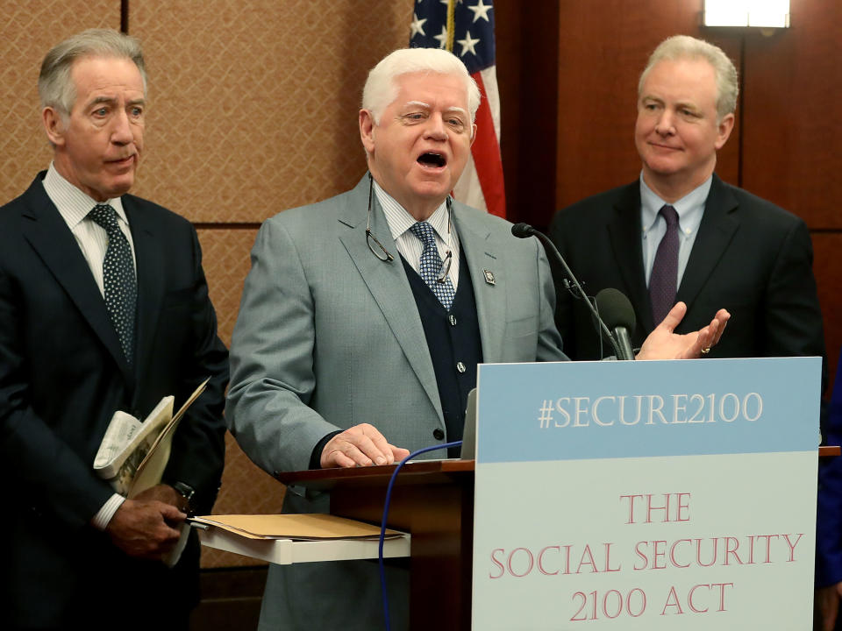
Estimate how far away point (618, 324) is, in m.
3.88
